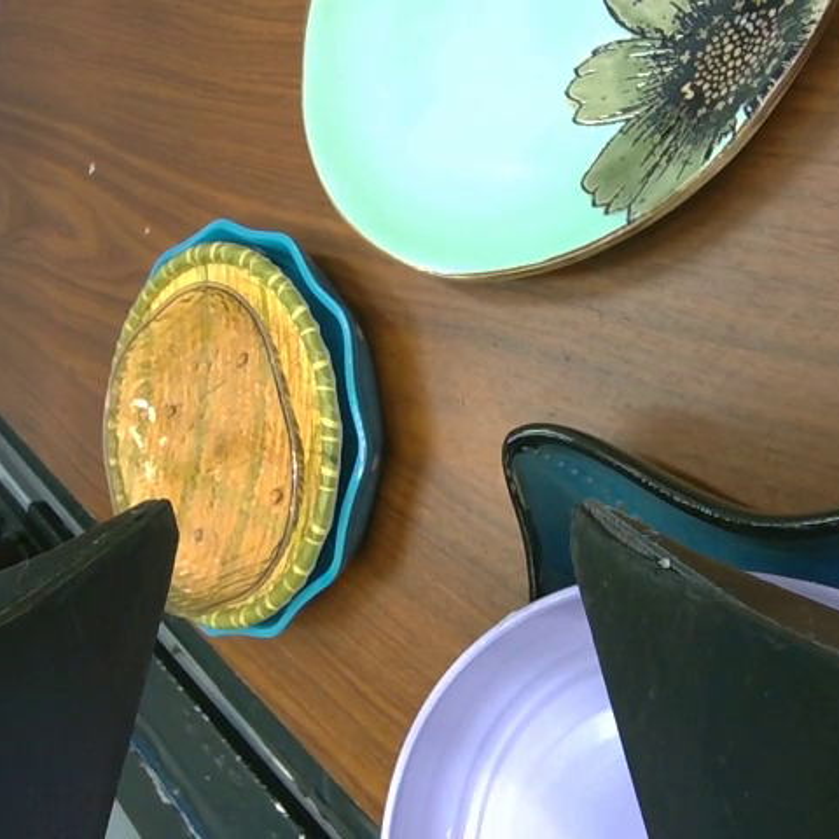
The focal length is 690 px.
Prompt: Check the distance from my fingertips to the flower at x=701, y=62.
Response: 162 mm

